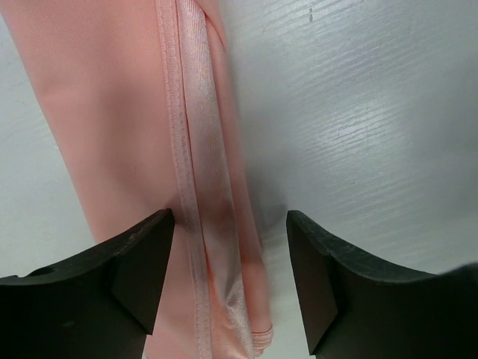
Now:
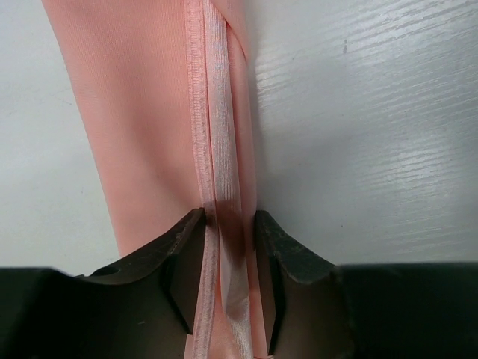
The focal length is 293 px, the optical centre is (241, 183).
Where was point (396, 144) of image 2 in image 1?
[365, 104]
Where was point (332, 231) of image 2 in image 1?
[316, 193]
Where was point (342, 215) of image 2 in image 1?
[323, 177]
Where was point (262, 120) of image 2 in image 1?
[239, 96]
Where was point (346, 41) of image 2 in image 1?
[312, 10]
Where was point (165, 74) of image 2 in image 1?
[131, 58]
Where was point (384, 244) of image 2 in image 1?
[362, 197]
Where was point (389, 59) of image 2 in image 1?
[352, 24]
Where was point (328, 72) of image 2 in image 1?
[297, 42]
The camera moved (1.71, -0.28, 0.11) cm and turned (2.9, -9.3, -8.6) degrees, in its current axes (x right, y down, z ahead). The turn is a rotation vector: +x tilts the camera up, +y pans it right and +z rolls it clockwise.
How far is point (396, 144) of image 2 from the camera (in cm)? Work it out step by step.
In image 1: (365, 104)
Lens distortion: small
Corrected for the turn = (365, 104) rotated by (-2.9, 9.3, 8.6) degrees = (434, 138)
Shift in x = 434 − 396 = 38 px
Pixels from centre = 434 − 241 = 193 px
Depth = (focal length × move right − pixels from centre × move ahead) ÷ shift = (293 × 1.71 − 193 × 0.11) ÷ 38 = (501.03 − 21.23) ÷ 38 = 479.8 ÷ 38 = 12.6 cm
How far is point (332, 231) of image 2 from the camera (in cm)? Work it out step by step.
In image 1: (316, 193)
Lens distortion: small
Corrected for the turn = (316, 193) rotated by (-2.9, 9.3, 8.6) degrees = (366, 224)
Shift in x = 366 − 332 = 34 px
Pixels from centre = 366 − 241 = 125 px
Depth = (focal length × move right − pixels from centre × move ahead) ÷ shift = (293 × 1.71 − 125 × 0.11) ÷ 34 = (501.03 − 13.75) ÷ 34 = 487.28 ÷ 34 = 14.3 cm
